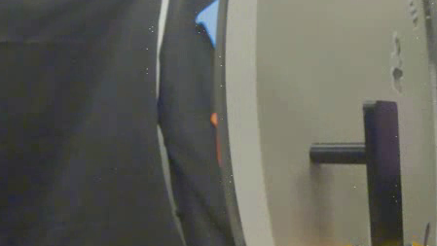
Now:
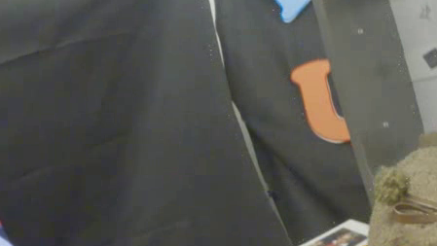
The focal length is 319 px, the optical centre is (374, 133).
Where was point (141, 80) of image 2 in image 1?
[90, 93]
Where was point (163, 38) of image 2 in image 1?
[114, 58]
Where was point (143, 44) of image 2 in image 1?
[98, 61]
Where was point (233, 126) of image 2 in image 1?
[153, 147]
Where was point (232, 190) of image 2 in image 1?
[143, 200]
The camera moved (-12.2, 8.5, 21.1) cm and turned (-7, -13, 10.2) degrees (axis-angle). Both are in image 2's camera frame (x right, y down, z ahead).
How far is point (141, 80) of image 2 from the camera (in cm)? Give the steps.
Same point in image 1: (90, 93)
Lens distortion: too large to triangulate
Estimated depth ≈ 82.2 cm
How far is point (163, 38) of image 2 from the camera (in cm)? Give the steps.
Same point in image 1: (114, 58)
Lens distortion: too large to triangulate
Estimated depth ≈ 88.6 cm
